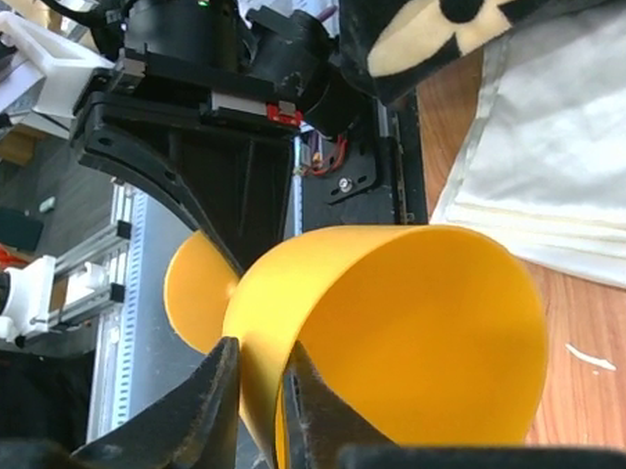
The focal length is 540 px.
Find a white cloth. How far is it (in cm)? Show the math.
Location: (592, 168)
Endpoints: (582, 13), (582, 276)
Span in pixels = 276 - 13 = 263 px
True span ≈ 19.2 cm
Depth = focal length · true span / span in pixels = 540 · 19.2 / 263 = 39.4 cm
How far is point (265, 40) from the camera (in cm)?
46.6
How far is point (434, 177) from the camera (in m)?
0.48
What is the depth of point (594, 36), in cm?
38.1
